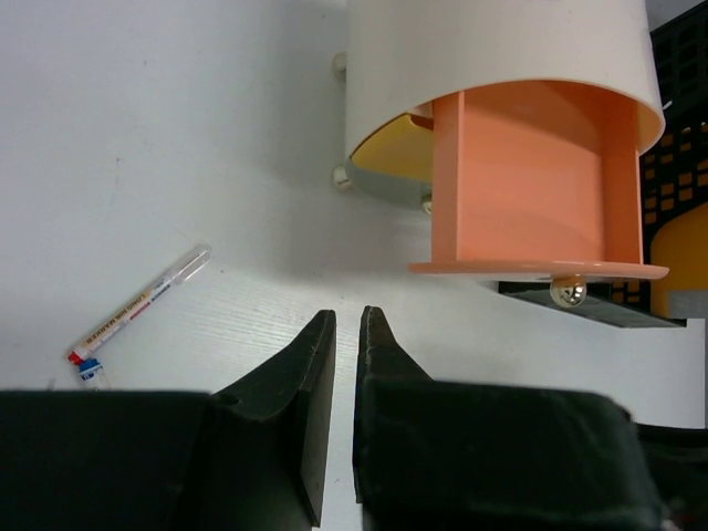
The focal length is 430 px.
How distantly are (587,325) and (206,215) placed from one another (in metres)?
0.52

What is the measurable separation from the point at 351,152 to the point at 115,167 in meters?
0.19

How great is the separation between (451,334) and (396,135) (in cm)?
26.5

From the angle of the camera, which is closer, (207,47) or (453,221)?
(453,221)

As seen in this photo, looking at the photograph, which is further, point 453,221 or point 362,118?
point 362,118

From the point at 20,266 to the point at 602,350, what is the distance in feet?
2.21

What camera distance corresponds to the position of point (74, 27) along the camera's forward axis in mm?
351

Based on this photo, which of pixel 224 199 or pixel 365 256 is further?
pixel 365 256

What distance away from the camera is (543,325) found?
55.9cm

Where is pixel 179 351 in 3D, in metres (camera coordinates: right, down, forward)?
(-0.146, 0.066, 0.355)

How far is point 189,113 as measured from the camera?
385 mm

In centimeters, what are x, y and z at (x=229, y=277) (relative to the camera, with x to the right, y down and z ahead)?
(-11.3, 0.5, 38.2)

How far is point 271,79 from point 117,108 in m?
0.14

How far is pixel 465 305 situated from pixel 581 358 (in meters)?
0.21

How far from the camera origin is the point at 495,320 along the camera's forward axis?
521 mm

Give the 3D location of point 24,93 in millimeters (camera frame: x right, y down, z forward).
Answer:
(-256, -137, 329)

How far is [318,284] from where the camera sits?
420 millimetres

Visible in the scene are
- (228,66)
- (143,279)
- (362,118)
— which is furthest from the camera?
(228,66)

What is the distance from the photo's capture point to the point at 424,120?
283 mm

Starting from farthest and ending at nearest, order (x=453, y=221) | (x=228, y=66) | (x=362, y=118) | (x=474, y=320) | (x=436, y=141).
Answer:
1. (x=474, y=320)
2. (x=228, y=66)
3. (x=362, y=118)
4. (x=436, y=141)
5. (x=453, y=221)

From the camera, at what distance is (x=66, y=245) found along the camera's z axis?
328 millimetres

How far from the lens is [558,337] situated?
22.37 inches

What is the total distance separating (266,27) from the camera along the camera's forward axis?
431 millimetres
